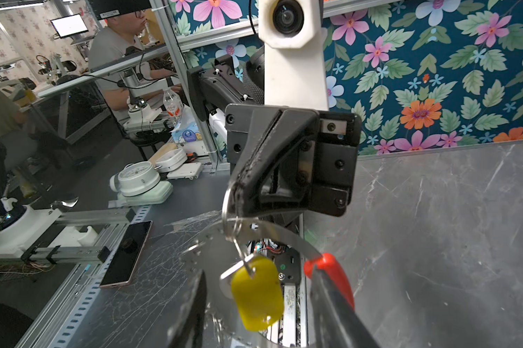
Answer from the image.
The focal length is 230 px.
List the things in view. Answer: Robot gripper, yellow object, red object, phone, plastic bottle, grey table, floral wallpaper, people, monitor
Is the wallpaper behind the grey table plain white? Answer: No, it's dark teal with colourful flowers.
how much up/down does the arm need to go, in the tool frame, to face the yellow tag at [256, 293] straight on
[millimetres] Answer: In the gripper's frame, the yellow tag at [256, 293] sits relative to its pointing line, up or down, at 10 millimetres down.
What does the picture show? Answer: A robot's wrist camera view of a black gripper mechanism with yellow and red objects near its fingers, above a grey table in a workshop with floral wallpaper.
